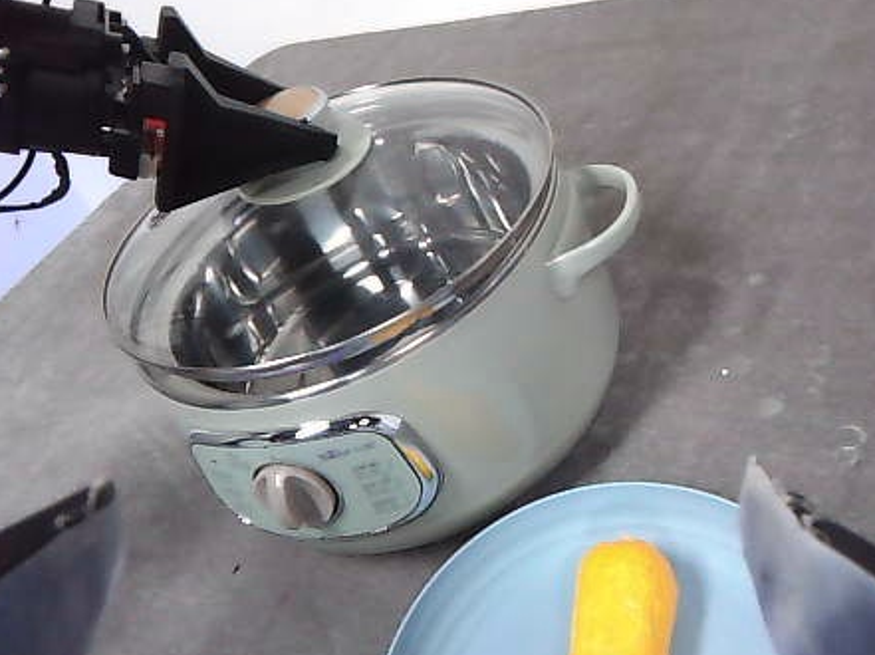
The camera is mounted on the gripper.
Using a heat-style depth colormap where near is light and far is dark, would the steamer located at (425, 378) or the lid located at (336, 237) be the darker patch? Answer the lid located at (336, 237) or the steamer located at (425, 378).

the lid

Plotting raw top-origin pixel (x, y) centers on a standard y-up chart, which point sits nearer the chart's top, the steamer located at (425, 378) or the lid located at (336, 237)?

the steamer

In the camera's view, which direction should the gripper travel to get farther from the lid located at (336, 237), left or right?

right

